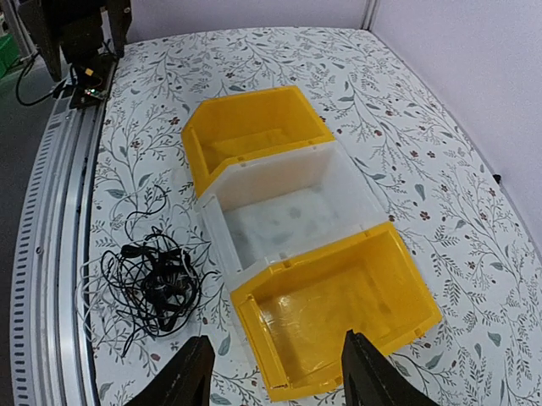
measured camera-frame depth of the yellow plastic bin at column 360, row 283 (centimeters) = 32.6
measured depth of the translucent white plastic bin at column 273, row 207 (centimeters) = 37.5
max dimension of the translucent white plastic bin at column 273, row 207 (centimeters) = 18.1
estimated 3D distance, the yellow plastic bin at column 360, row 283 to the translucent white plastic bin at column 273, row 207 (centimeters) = 14.6
